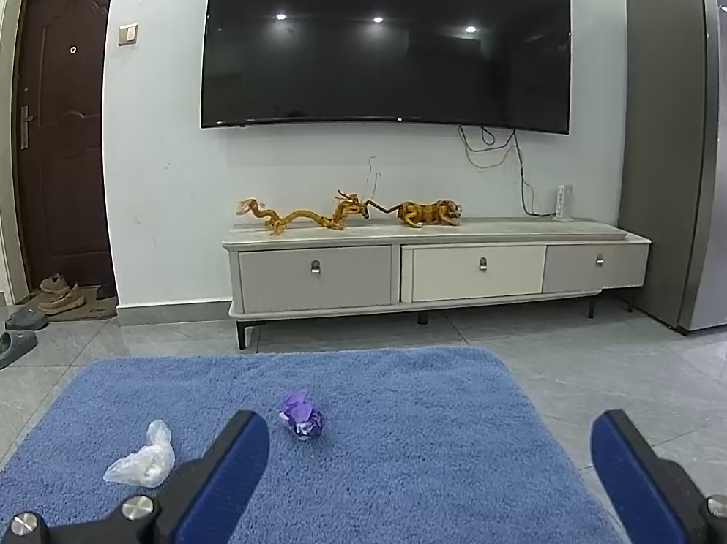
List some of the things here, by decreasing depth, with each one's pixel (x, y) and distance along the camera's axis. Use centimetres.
- golden dragon figurine: [411, 214], 176.4 cm
- golden dragon figurine: [348, 205], 171.7 cm
- gray TV cabinet: [374, 267], 164.2 cm
- purple crumpled wrapper: [298, 413], 41.1 cm
- white plastic bag: [151, 465], 32.2 cm

